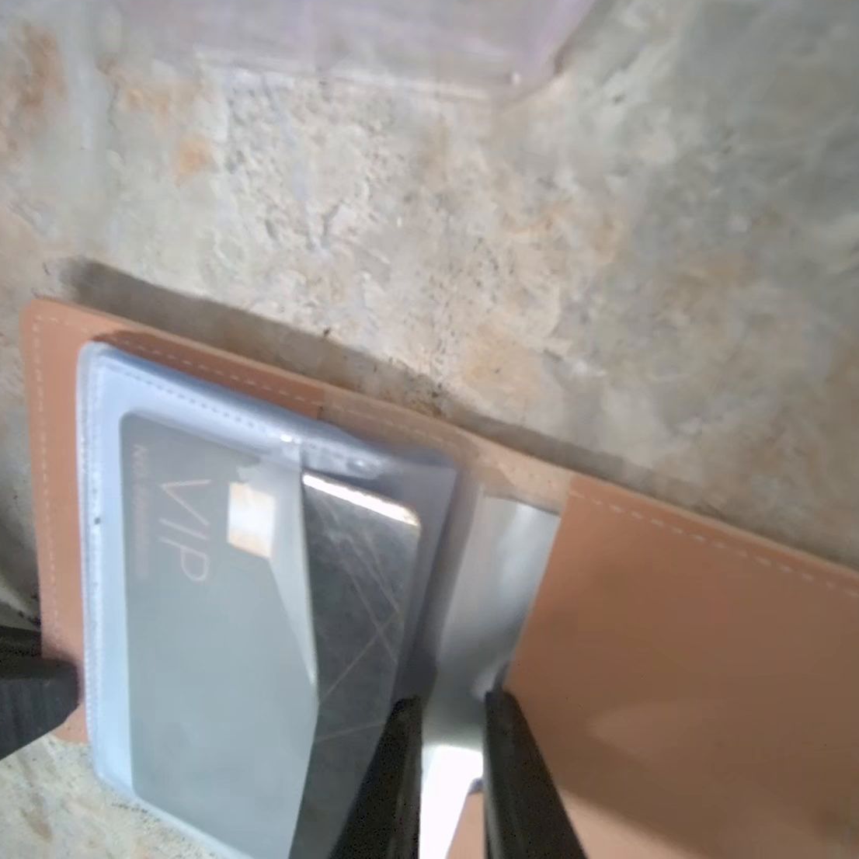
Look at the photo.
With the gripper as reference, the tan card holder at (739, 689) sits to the right.
